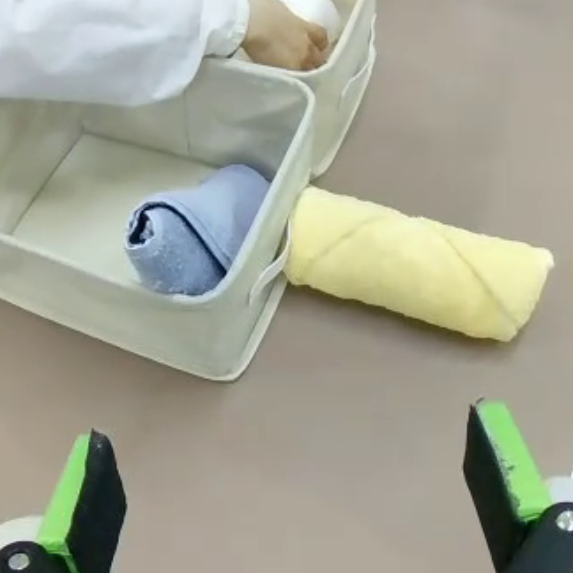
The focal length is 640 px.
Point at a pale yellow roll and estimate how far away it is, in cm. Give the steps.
Pixel: (474, 285)
Opposite edges: (402, 314), (427, 220)
Apparent size = sqrt((427 - 402)^2 + (314 - 220)^2) = 97 px
Actual size ≈ 7.9 cm
Depth = focal length * actual size / apparent size = 640 * 7.9 / 97 = 52.1 cm
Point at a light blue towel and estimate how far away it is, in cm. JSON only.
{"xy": [184, 232], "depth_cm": 40.7}
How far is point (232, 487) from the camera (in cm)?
47.7
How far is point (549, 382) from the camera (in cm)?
49.4
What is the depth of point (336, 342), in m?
0.54
